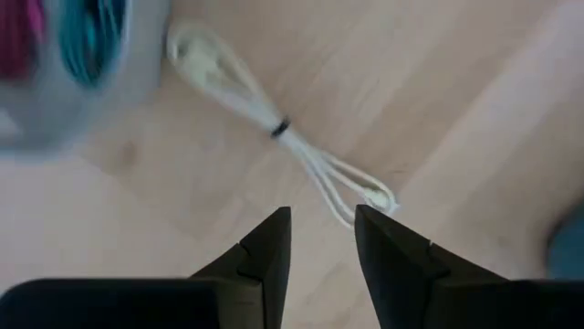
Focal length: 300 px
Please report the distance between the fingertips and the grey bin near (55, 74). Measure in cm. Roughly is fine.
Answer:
17 centimeters
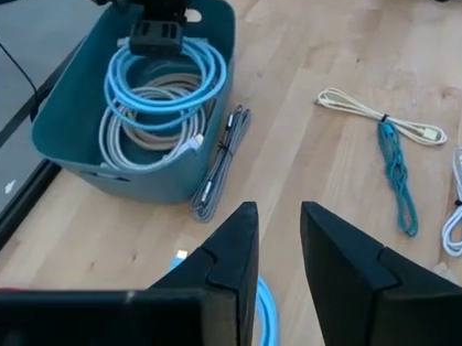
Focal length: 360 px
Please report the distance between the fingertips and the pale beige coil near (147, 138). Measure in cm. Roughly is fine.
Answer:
39 centimeters
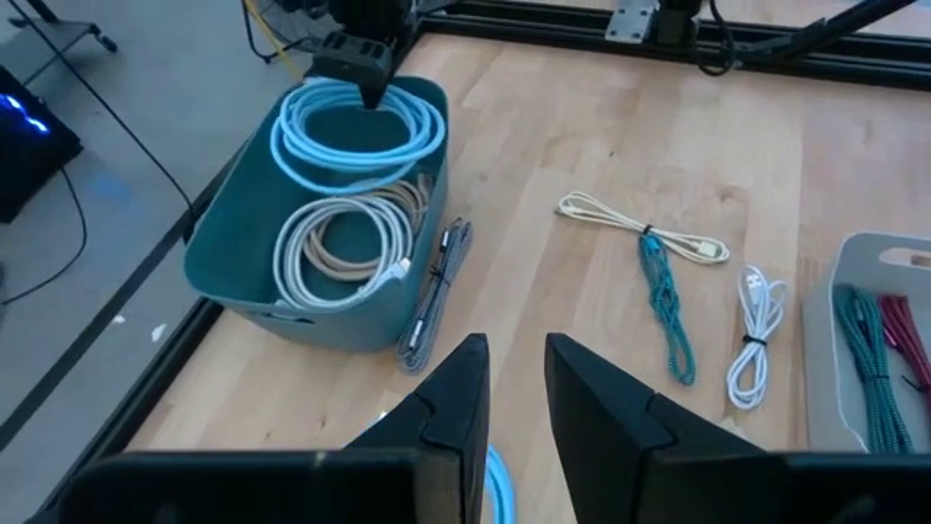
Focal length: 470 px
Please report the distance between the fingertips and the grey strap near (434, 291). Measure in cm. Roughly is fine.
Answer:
36 centimeters
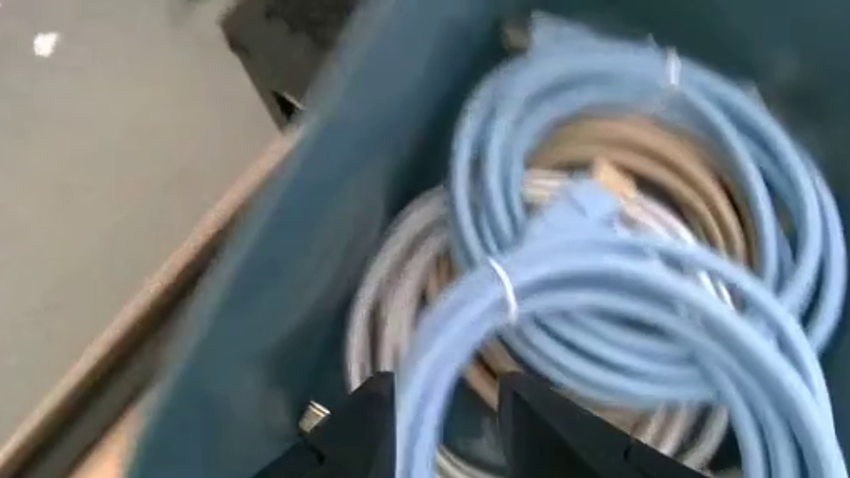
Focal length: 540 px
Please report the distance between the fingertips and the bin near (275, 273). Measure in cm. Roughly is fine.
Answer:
5 centimeters
